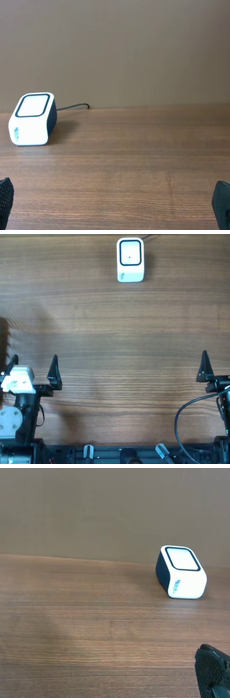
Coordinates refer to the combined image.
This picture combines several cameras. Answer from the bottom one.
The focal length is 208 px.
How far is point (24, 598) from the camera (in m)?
0.43
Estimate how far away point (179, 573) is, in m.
0.46
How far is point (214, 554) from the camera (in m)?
0.64
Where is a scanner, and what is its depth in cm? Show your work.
Position in the image: (181, 572)
Opposite edges: (156, 570), (206, 574)
Span in the image = sqrt((206 - 156)^2 + (574 - 570)^2) = 50 px
True span: about 11.4 cm
Depth = focal length * true span / span in the image = 208 * 11.4 / 50 = 47.4 cm
